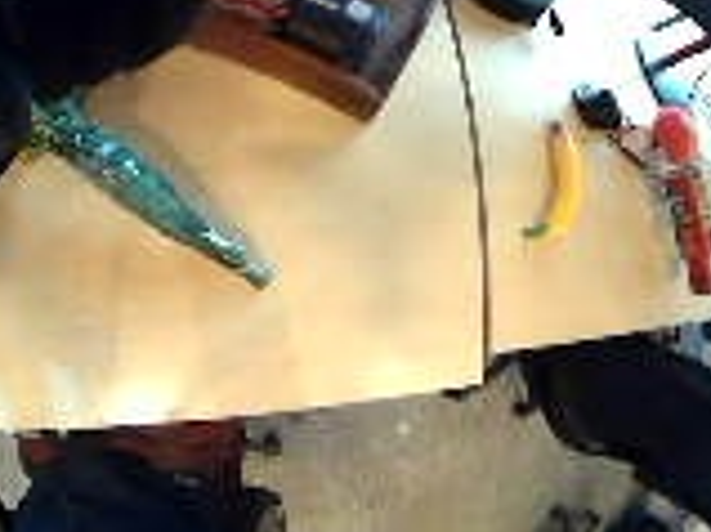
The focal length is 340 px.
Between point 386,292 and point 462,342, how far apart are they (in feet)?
0.347

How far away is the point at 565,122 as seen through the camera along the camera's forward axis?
0.469m

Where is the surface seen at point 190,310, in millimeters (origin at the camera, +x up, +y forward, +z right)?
(-39, 297, -153)

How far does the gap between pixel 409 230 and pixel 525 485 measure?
5.691ft

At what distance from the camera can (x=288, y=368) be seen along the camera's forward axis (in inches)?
12.48

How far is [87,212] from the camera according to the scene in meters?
0.276

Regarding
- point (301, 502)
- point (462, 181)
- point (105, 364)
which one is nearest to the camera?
point (105, 364)

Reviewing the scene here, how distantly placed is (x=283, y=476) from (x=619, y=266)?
1116mm

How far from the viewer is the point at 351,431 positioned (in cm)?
112.2

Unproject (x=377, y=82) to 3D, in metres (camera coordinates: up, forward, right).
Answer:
(0.211, 0.378, 0.028)

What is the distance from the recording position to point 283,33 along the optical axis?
0.960ft

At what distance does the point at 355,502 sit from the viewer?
112.7cm

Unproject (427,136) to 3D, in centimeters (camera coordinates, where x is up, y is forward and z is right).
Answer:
(14.9, 38.6, 8.2)

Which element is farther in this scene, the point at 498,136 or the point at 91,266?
the point at 498,136

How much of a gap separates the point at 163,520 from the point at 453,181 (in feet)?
1.768

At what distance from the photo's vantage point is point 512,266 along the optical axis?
40.4 cm

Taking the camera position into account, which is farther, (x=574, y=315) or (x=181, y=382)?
(x=574, y=315)

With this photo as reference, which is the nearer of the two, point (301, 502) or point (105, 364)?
point (105, 364)

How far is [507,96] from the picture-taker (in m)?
0.436

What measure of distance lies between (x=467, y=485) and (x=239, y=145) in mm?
1589

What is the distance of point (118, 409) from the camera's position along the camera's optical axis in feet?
0.877

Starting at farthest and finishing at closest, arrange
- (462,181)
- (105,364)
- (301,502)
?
1. (301,502)
2. (462,181)
3. (105,364)

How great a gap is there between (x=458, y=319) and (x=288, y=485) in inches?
39.78
